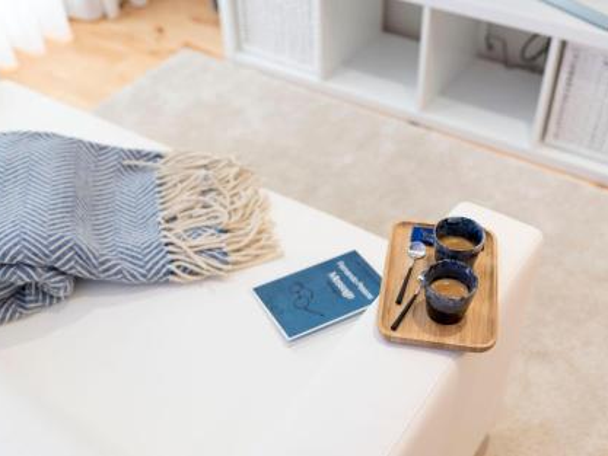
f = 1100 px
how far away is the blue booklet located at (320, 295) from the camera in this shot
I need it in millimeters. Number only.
2081
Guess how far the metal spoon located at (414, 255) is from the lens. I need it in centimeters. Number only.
187.6
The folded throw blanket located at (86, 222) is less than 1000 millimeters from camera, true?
No
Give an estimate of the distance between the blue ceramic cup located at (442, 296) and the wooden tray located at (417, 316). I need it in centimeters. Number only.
6.4
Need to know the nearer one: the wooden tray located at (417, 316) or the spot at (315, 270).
wooden tray located at (417, 316)
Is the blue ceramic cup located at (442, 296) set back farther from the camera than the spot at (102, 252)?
No
